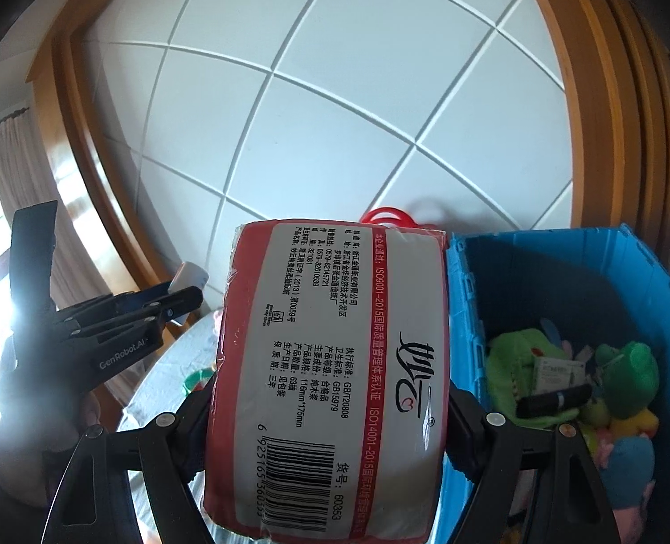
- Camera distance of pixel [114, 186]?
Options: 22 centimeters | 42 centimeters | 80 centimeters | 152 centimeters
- 80 centimeters
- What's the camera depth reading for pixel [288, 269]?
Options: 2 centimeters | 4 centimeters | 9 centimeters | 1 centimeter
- 9 centimeters
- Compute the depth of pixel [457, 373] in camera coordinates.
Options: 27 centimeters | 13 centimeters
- 27 centimeters
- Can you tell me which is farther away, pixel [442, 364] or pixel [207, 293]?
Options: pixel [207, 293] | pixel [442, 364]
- pixel [207, 293]
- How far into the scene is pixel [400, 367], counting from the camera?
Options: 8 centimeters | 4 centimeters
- 8 centimeters
